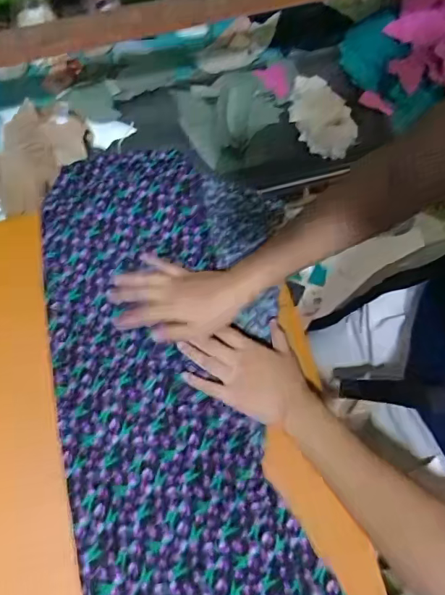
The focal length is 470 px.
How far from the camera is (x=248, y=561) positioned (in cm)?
50.0

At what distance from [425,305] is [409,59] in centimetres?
56.4

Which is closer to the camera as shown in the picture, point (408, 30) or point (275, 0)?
point (275, 0)

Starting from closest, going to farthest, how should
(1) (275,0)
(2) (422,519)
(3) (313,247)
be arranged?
(2) (422,519), (3) (313,247), (1) (275,0)

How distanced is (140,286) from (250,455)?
21.4 centimetres

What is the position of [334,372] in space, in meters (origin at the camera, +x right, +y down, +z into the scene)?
(0.165, 0.112, 0.749)

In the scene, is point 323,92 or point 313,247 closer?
point 313,247

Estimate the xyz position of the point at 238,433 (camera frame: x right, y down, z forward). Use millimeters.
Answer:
(14, 144, 519)

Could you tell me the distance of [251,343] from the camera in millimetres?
526

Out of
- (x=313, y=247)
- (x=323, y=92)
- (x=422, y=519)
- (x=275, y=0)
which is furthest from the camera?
(x=323, y=92)

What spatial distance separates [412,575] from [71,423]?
34.4cm

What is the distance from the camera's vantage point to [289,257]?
0.49 m

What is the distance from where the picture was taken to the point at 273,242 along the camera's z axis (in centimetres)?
50.2

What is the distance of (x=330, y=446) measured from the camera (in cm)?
44.2

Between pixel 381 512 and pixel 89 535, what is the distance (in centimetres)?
28.2

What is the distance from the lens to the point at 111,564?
18.87 inches

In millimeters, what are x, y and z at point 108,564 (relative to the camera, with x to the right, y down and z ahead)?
(-116, 266, 479)

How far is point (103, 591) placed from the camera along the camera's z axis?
469 mm

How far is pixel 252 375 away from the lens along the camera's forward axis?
0.50 metres

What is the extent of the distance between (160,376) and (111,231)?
0.20 metres

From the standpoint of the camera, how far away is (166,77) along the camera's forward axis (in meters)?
0.81

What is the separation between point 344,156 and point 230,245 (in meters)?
0.30

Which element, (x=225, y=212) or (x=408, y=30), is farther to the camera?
(x=408, y=30)
